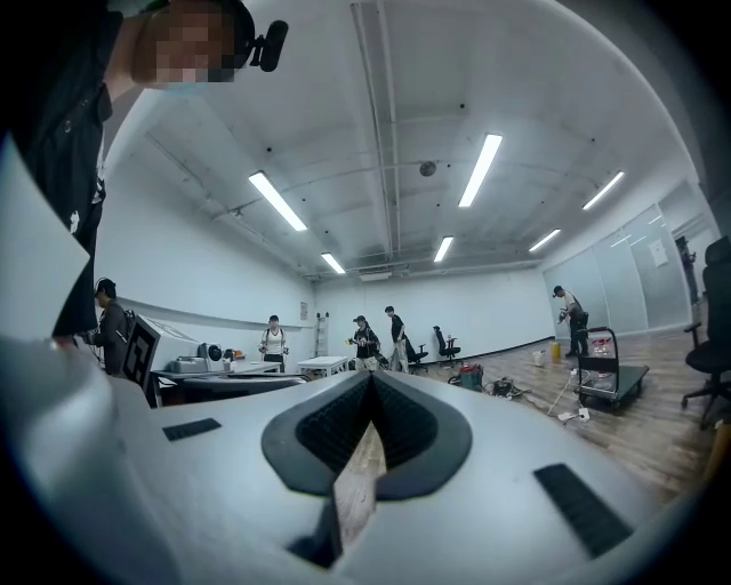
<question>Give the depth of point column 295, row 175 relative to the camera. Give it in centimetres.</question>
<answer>around 211.4 centimetres</answer>
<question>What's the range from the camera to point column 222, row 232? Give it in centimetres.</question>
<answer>around 239.8 centimetres</answer>
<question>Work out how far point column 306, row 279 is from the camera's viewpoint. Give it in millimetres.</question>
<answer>around 5262 millimetres</answer>
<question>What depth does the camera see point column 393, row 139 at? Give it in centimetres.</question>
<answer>around 176.9 centimetres</answer>
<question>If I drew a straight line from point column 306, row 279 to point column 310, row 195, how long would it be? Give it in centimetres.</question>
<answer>around 315.2 centimetres</answer>
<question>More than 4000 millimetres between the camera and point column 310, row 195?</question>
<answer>nope</answer>
